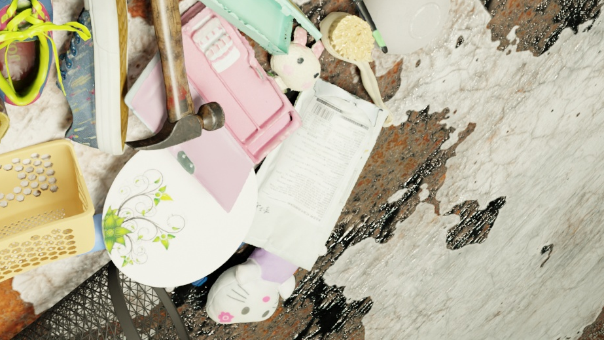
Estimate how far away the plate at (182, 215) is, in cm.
82.7
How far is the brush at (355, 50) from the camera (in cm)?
87.9
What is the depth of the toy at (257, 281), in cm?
98.8
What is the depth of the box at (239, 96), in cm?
75.9
